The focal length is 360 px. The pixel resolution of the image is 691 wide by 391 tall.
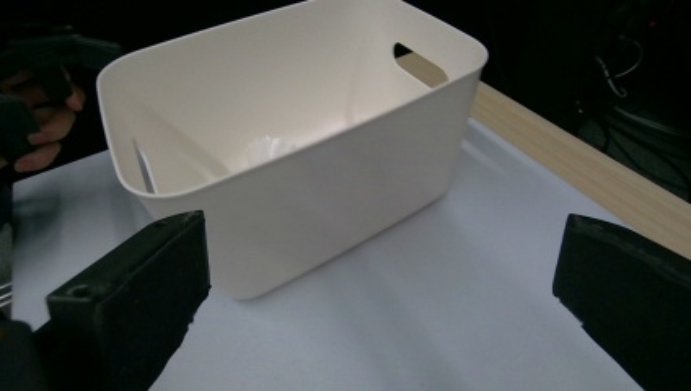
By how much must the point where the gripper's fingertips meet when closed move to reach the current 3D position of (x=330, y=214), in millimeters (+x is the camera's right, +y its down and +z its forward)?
(-20, 7, 145)

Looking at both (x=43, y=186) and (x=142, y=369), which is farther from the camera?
(x=43, y=186)

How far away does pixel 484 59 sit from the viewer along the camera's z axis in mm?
249

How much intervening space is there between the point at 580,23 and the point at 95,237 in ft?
4.37

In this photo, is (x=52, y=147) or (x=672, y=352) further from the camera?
(x=52, y=147)

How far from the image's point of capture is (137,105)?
0.966 feet

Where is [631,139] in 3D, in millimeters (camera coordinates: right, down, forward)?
(997, -195, 1222)

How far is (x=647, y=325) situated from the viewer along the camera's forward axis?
0.07m

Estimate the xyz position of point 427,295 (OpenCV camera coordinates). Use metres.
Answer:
(0.068, 0.083, 0.291)

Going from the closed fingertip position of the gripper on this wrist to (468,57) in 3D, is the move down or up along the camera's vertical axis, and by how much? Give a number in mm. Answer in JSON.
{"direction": "up", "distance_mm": 114}

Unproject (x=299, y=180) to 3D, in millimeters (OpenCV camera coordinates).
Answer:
(-27, -9, 213)

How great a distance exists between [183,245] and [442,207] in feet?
0.99

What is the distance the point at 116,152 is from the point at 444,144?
223 mm

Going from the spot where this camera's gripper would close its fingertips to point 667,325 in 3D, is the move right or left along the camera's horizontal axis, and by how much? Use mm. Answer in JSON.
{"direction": "right", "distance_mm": 49}

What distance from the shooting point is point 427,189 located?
1.032 ft

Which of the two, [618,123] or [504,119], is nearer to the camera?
[504,119]

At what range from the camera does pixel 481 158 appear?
1.275ft

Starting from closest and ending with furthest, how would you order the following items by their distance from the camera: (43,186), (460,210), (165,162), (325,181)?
(325,181)
(165,162)
(460,210)
(43,186)

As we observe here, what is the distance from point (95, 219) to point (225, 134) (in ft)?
0.52

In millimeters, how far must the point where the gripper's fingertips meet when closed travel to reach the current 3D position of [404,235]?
225

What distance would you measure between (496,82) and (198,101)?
4.148 feet

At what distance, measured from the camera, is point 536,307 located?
0.28 meters

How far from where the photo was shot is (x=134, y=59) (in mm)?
281

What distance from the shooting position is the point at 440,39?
294 millimetres

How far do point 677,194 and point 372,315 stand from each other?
50.25 inches

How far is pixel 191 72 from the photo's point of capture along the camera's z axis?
0.31 metres

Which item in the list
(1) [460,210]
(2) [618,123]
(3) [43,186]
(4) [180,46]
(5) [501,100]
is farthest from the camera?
(2) [618,123]
